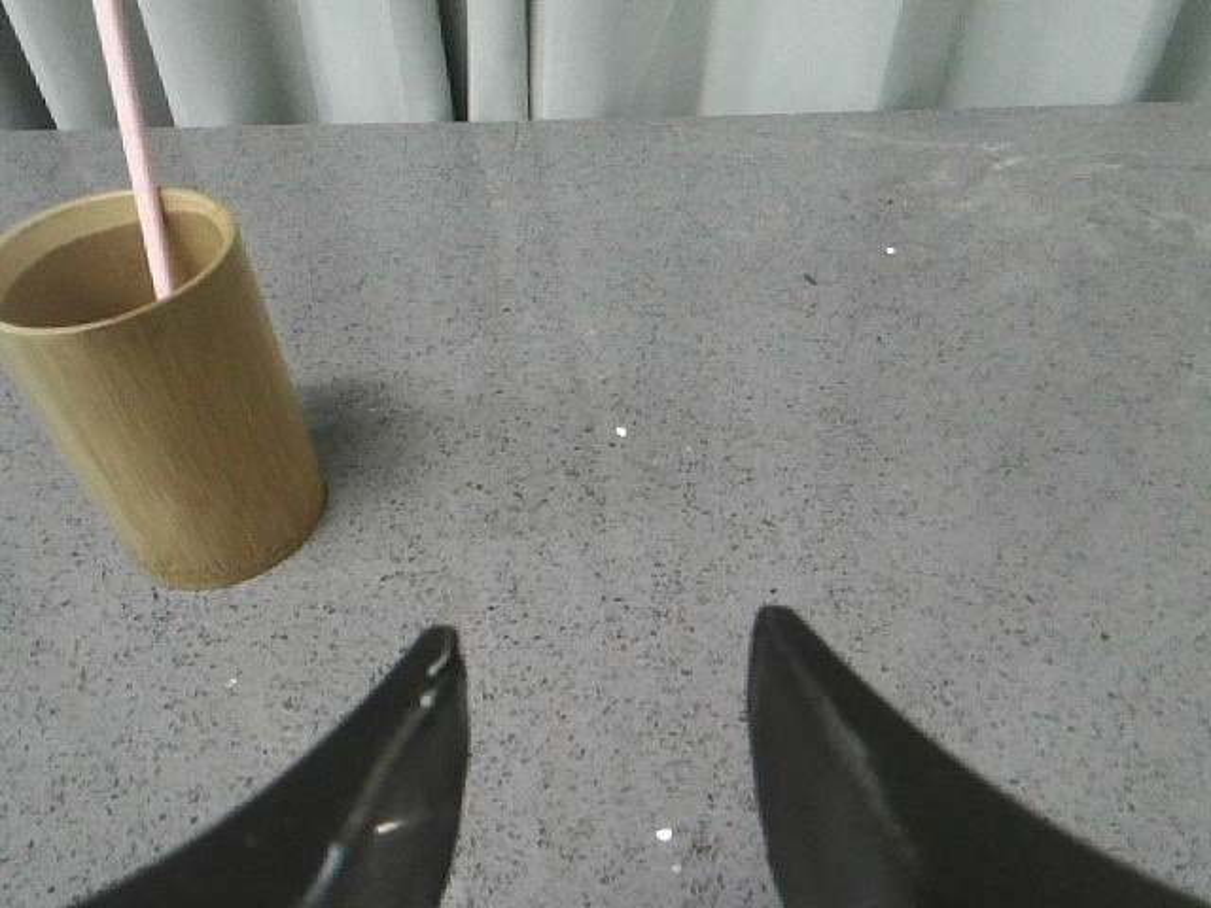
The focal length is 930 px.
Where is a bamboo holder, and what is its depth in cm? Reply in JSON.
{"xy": [165, 401], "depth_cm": 29.2}
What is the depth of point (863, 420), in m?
0.419
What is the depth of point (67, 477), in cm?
40.2
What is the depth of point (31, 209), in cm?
55.8
